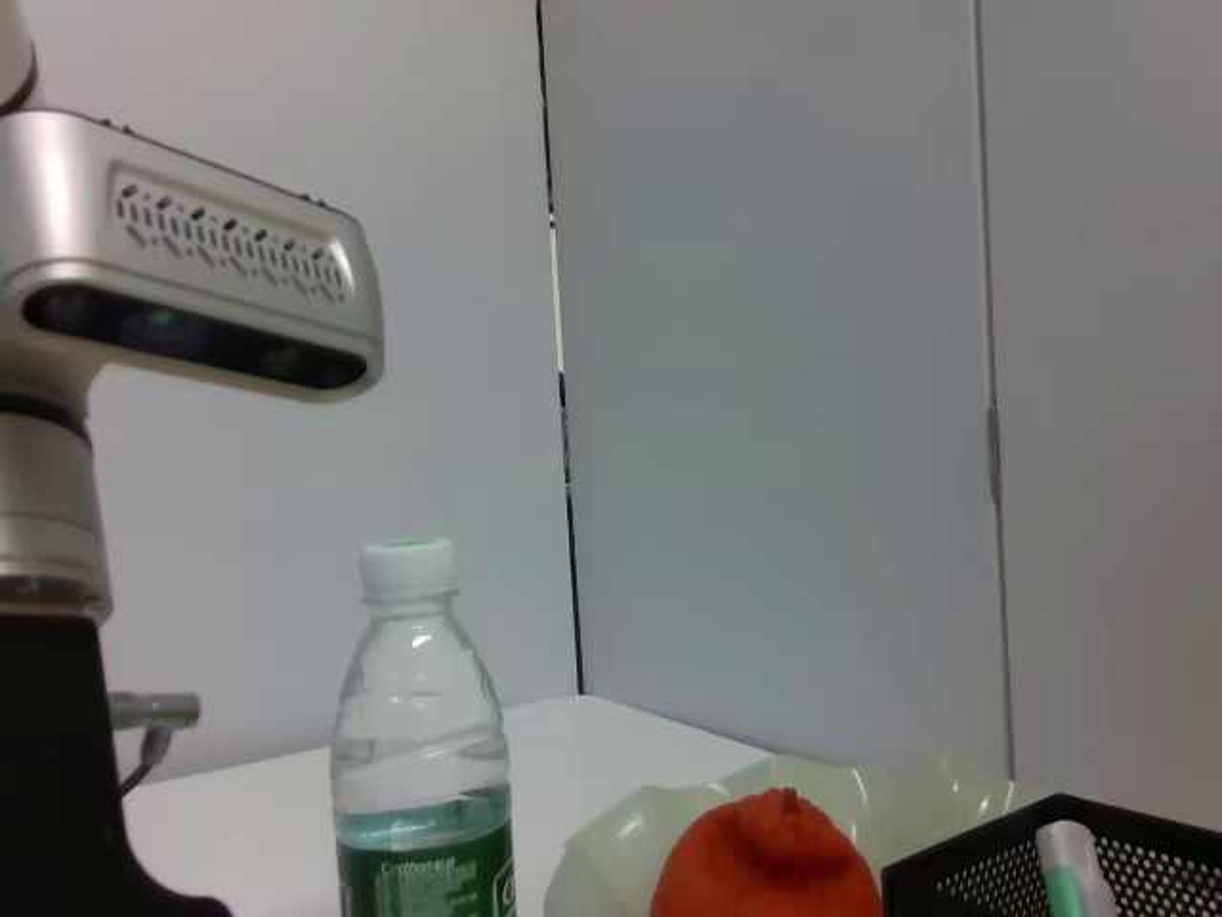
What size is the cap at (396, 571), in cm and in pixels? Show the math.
Real size ≈ 3.1 cm
Edges: (362, 574), (455, 566)
Size in the image = sqrt((455 - 362)^2 + (574 - 566)^2) = 93 px
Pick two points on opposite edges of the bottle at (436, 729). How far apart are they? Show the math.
Real size ≈ 5.5 cm
Edges: (335, 734), (501, 726)
Size in the image = sqrt((501 - 335)^2 + (734 - 726)^2) = 166 px
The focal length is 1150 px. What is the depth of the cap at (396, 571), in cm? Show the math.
Distance = focal length * real size / size in the image = 1150 * 3.1 / 93 = 38.3 cm
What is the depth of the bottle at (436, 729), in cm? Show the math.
Distance = focal length * real size / size in the image = 1150 * 5.5 / 166 = 38.1 cm
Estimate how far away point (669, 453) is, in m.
0.80
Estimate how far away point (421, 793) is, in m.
0.38
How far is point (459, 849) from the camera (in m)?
0.38
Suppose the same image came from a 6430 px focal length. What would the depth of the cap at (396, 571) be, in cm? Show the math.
Distance = focal length * real size / size in the image = 6430 * 3.1 / 93 = 214.3 cm
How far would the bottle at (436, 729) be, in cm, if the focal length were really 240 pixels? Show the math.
Distance = focal length * real size / size in the image = 240 * 5.5 / 166 = 8.0 cm
